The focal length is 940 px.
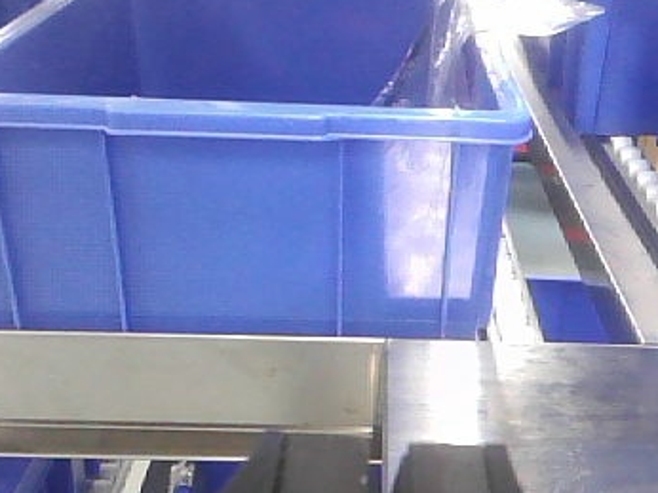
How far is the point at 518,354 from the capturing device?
0.534m

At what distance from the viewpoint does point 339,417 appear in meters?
0.591

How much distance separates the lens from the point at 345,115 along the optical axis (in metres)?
0.523

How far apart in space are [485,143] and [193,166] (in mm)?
167

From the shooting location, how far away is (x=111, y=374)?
590 millimetres

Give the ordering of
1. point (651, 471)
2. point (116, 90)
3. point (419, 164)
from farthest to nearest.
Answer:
point (116, 90)
point (419, 164)
point (651, 471)

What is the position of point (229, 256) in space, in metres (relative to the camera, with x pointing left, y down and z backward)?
(0.060, 0.006, -0.569)

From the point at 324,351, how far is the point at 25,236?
0.189 metres

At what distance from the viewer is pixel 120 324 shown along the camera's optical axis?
59.5cm

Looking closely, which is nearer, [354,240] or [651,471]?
[651,471]

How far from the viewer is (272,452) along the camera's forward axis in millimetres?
110

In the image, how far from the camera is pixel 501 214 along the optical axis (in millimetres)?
568

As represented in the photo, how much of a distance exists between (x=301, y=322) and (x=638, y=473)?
24.0 cm

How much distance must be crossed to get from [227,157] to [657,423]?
0.271m

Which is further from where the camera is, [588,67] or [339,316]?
[588,67]

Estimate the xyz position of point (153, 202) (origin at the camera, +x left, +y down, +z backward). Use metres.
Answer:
(0.102, -0.025, -0.553)

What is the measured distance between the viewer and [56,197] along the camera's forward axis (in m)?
0.553

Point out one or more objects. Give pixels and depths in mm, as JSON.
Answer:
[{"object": "blue bins", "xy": [215, 197], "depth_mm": 550}]
